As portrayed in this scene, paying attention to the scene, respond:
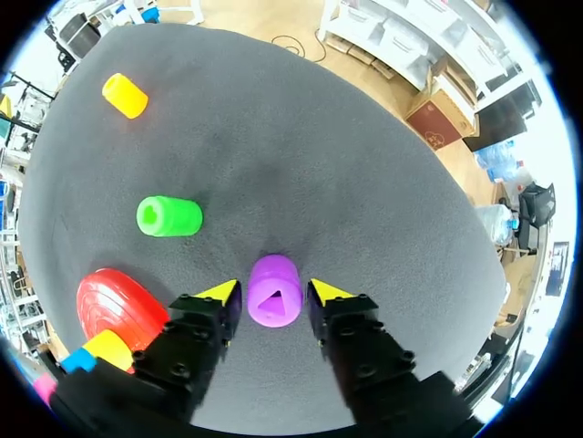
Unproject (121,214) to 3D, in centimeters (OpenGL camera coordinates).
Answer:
(-16.1, -0.2, -14.6)

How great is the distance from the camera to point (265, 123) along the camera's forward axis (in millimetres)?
150

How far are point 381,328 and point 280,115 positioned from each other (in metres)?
0.17

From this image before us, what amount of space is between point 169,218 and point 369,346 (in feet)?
0.40

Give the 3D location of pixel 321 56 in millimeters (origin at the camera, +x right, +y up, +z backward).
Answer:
(273, 1063, -962)

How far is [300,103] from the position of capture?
0.15m

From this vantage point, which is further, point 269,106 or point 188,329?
point 269,106

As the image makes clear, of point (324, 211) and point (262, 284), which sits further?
point (324, 211)

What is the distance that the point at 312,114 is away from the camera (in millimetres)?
151

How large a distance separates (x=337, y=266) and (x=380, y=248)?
4.2 centimetres

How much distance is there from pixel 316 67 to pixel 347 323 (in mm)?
212

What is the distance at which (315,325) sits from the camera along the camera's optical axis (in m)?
0.09

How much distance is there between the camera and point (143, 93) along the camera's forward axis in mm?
140

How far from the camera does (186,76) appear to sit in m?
0.15

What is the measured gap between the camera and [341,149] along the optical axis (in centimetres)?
15.1

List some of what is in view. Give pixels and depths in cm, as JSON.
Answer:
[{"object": "green cylinder", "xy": [169, 216], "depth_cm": 10.5}, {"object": "upright purple cylinder", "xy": [274, 289], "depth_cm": 9.8}]

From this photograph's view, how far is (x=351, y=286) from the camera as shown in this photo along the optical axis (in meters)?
0.15

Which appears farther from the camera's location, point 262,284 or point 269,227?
point 269,227
